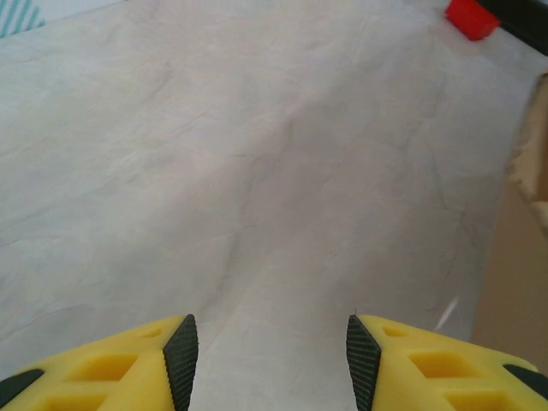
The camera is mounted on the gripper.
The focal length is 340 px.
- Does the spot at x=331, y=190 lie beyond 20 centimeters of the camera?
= yes
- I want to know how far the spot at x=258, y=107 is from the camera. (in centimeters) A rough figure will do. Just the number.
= 32
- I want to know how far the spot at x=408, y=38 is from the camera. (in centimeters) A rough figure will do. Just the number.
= 43
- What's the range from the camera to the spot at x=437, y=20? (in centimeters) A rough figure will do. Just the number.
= 46
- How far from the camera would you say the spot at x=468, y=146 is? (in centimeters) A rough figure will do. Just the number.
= 33
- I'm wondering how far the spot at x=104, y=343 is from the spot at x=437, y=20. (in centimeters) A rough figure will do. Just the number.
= 55
